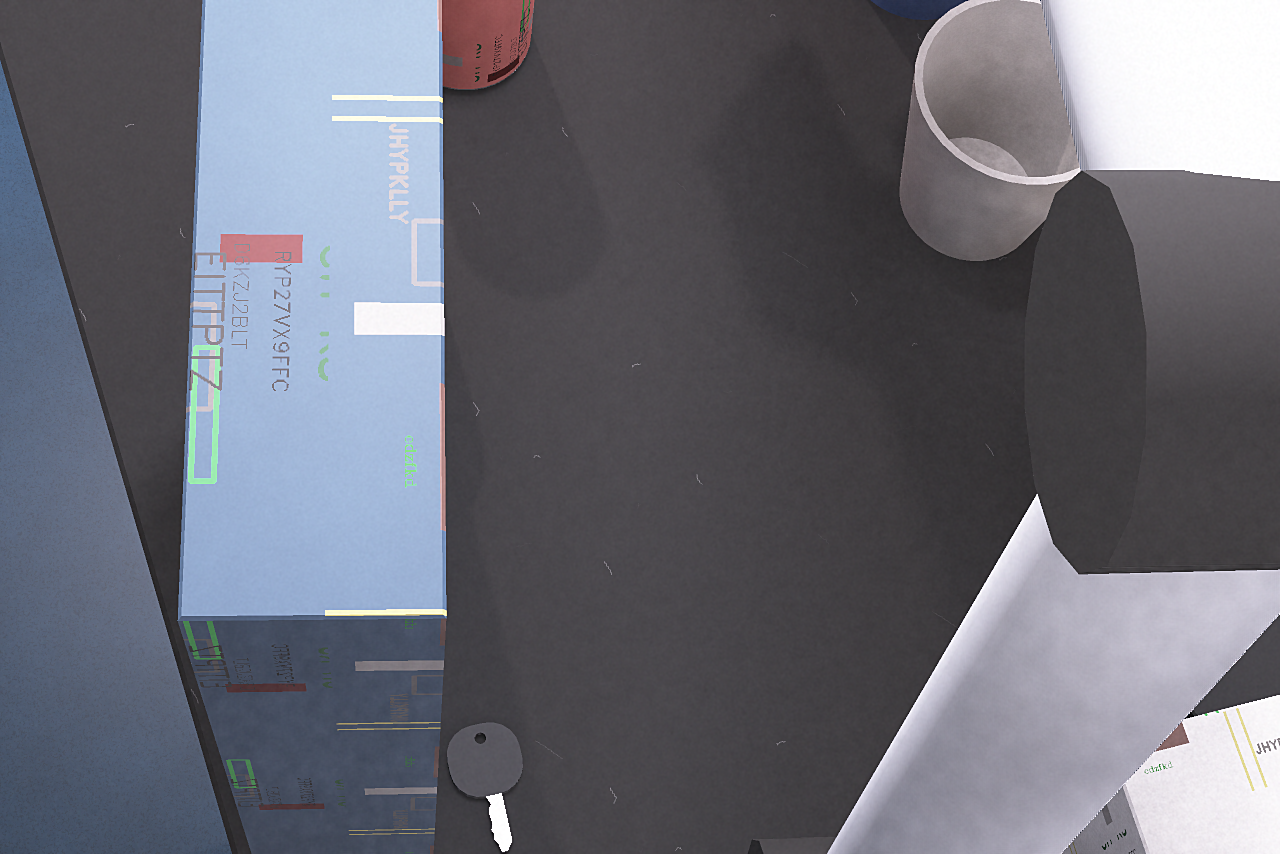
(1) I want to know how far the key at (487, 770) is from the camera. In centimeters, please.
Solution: 77.8
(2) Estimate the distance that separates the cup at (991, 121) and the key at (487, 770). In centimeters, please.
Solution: 32.4
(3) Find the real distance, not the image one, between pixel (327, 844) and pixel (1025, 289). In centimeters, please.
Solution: 36.1
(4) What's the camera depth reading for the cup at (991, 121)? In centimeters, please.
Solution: 88.2
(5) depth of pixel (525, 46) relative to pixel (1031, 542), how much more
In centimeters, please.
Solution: 52.4
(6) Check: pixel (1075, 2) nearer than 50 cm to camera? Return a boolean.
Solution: True
